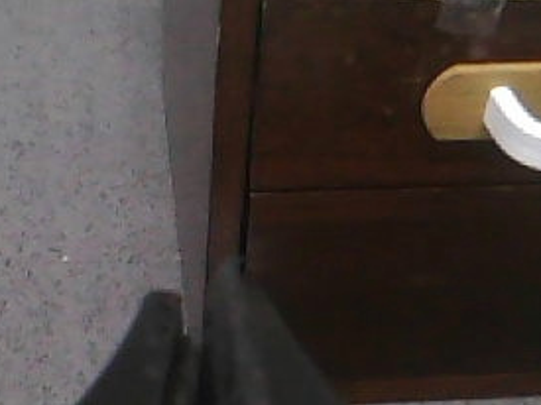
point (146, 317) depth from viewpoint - 0.108 metres
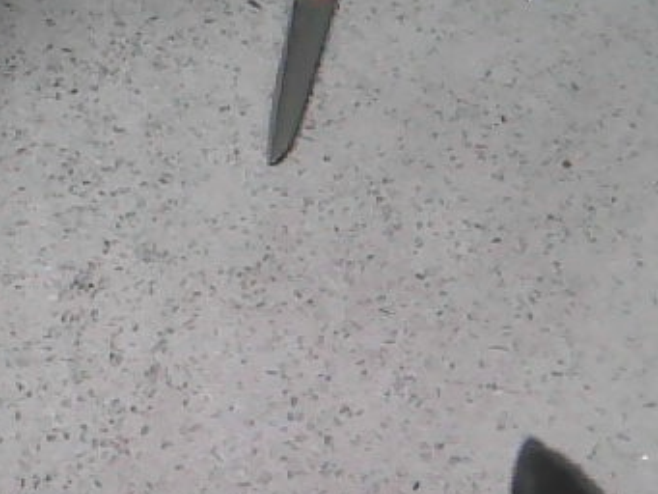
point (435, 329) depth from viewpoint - 0.291 metres
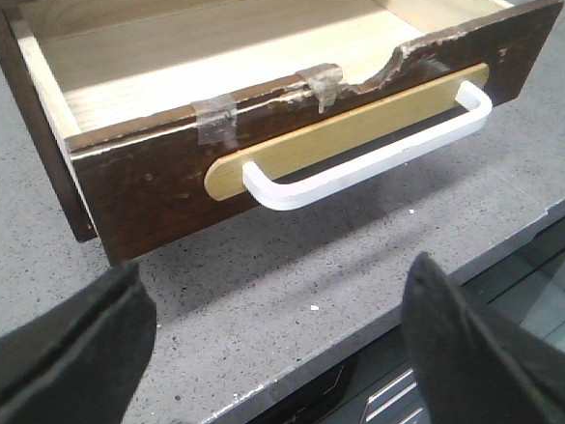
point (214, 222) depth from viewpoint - 0.262 metres
